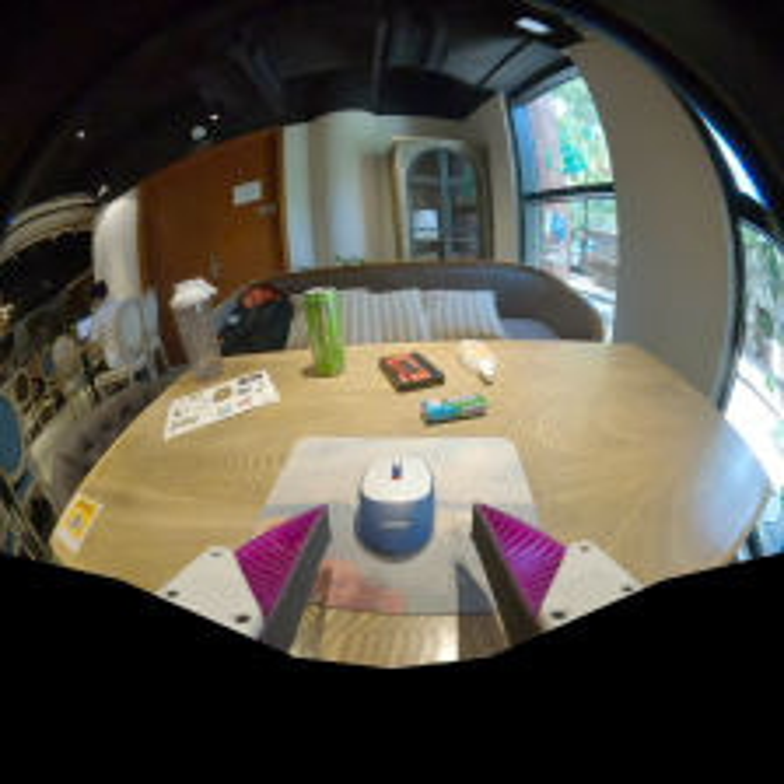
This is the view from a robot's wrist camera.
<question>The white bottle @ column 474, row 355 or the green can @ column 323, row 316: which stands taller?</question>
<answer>The green can</answer>
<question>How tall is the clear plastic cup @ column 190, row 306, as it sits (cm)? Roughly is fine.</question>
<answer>~20 cm</answer>
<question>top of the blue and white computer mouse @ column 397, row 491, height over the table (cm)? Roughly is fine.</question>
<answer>~4 cm</answer>
